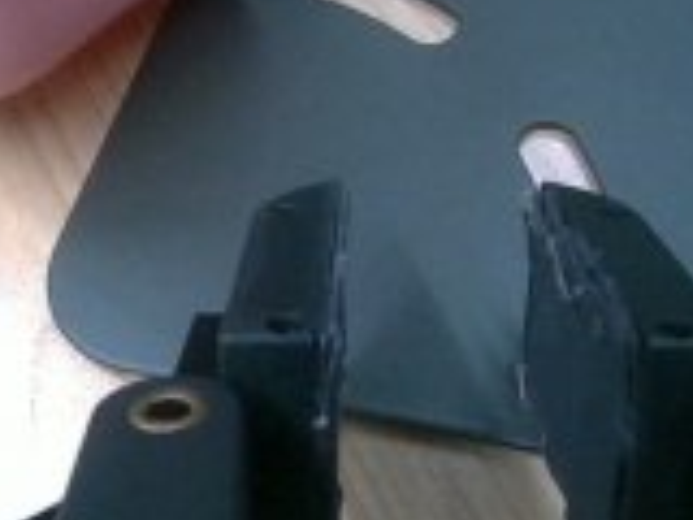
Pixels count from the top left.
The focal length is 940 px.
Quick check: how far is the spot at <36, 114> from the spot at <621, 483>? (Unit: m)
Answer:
I'd say 0.108 m.
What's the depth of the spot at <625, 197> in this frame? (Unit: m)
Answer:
Close to 0.123 m.
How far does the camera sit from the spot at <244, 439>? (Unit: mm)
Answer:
The depth is 64 mm.
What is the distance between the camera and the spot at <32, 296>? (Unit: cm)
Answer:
Looks like 12.7 cm.
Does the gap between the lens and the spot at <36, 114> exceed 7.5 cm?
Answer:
Yep
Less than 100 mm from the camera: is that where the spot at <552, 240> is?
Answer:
Yep
